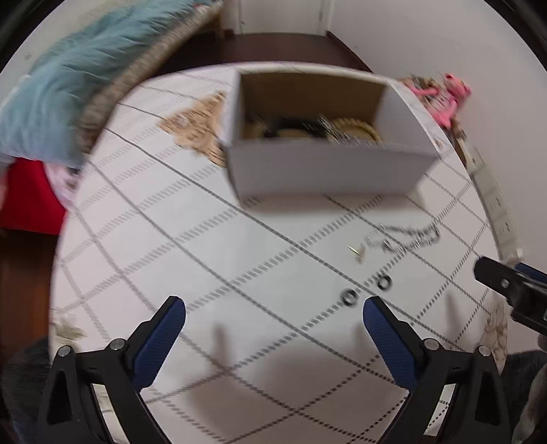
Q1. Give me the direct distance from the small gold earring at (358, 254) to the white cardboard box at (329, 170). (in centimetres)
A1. About 7 cm

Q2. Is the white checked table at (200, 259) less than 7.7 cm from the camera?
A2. Nope

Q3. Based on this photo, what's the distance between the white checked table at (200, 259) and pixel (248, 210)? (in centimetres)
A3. About 6 cm

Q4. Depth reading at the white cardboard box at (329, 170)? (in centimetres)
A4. About 17 cm

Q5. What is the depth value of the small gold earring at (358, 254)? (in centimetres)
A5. About 18 cm

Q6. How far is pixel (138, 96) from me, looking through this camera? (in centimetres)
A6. About 30 cm

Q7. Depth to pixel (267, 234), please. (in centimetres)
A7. About 18 cm

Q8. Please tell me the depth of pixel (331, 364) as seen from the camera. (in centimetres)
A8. About 14 cm

